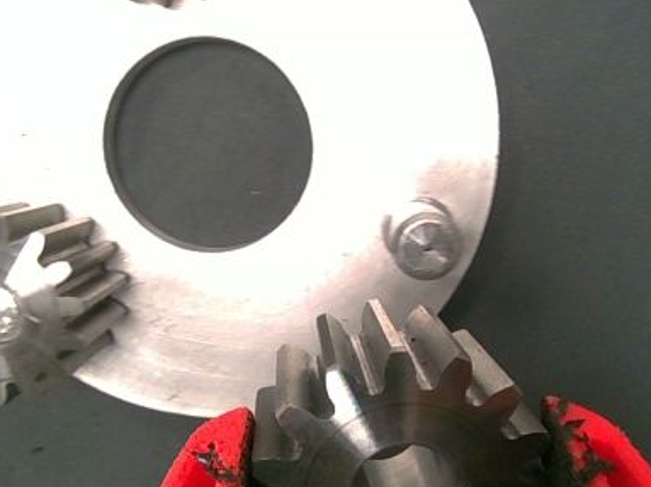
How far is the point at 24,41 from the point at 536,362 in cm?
15.1

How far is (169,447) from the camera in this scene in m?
0.180

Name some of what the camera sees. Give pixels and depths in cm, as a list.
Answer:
- bare pin (425,241): 15.8 cm
- disc (369,43): 15.6 cm

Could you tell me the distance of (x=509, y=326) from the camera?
17.1 cm

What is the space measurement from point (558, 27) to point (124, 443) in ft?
0.520

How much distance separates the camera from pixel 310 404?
88 mm

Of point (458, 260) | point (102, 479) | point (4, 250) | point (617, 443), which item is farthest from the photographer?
point (102, 479)

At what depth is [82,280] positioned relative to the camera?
15.2 cm

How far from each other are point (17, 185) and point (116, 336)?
1.75 inches

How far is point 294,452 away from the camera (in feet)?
0.284

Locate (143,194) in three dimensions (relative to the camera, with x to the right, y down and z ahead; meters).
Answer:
(-0.046, -0.013, 0.169)

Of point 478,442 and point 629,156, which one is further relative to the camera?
point 629,156

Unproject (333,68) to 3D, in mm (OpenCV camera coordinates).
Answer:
(2, -42, 157)

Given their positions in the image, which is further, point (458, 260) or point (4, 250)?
point (458, 260)

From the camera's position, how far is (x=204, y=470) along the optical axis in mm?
82

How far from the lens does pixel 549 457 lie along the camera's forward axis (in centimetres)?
8.7

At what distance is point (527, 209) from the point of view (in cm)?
16.6

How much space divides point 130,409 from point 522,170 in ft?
0.402
